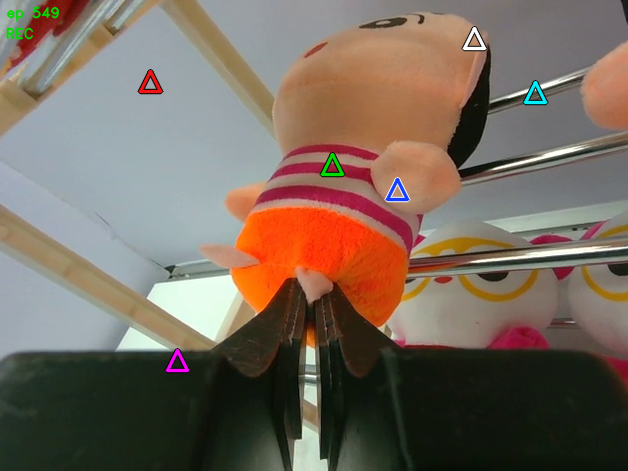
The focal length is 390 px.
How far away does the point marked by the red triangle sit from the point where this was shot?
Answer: Roughly 0.421 meters from the viewpoint.
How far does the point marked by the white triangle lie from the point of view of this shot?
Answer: 0.173 meters or so.
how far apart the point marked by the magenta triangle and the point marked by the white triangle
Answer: About 0.191 meters.
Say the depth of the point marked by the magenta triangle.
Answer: About 0.033 meters.
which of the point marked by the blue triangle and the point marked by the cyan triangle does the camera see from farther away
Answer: The point marked by the cyan triangle, it's more distant.
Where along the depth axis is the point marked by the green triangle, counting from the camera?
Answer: The camera is 0.155 meters from the point marked by the green triangle.
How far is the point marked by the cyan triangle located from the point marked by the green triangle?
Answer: Around 0.137 meters, point to point.
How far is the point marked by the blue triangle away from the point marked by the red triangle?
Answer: About 0.380 meters, straight-line.
